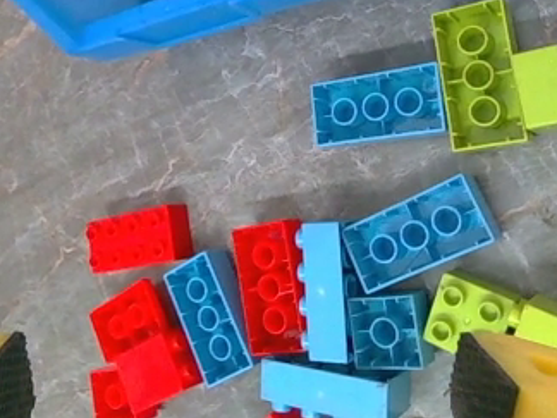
[request] For a person standing where the camera is and facing the same way, which hand, right or left, is farther from the light blue brick at [392, 102]?
[reply] left
[request] Would the horizontal pixel coordinate of the centre be smaller than that of the light blue lego at [446, 222]?
[reply] yes
[request] Which vertical edge of the picture, right or left, is furthest from the light blue brick at [392, 102]?
[reply] left
[request] If the photo were read like a map with north at the top, which of the light blue lego at [446, 222] or the light blue brick at [392, 102] would be further south?
[reply] the light blue lego
